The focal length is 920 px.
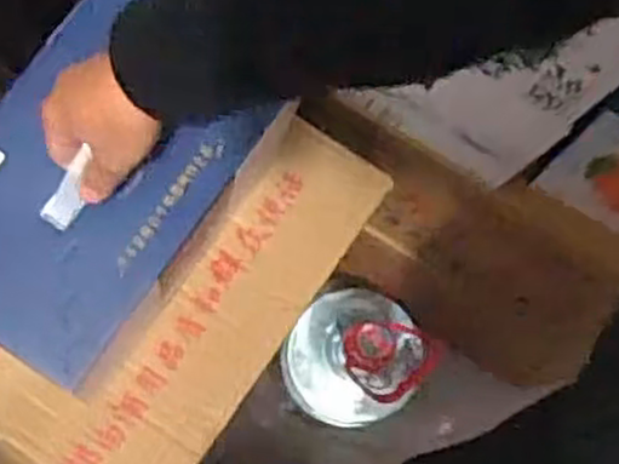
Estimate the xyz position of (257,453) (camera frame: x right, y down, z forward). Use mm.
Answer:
(-71, 300, 1235)

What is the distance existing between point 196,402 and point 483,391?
54.4 centimetres

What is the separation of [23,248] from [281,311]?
0.295 meters

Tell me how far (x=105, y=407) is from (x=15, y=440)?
8.1 centimetres

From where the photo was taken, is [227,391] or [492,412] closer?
[227,391]

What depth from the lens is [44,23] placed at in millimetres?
1011

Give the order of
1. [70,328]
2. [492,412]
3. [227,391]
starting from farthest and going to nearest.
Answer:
[492,412], [227,391], [70,328]

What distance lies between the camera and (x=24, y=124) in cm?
59.5

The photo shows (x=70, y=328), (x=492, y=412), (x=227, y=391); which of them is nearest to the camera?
(x=70, y=328)

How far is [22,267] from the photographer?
575mm

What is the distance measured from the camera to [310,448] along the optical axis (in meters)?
1.226

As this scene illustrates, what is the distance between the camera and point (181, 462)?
765 mm

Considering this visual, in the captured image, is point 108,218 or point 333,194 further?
point 333,194

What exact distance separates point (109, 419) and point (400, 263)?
1.533ft

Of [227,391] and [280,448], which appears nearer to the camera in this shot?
[227,391]

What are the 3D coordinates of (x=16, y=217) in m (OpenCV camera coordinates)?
(-0.191, -0.010, 0.582)

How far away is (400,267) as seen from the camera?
1.123 m

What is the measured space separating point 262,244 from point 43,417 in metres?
0.245

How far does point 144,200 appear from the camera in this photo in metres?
0.594

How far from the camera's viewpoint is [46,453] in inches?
29.33

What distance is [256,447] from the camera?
1.243 meters

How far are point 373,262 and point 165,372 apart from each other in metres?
0.472

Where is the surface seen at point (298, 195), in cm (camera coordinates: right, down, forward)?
(-1.1, -3.2, 83.3)
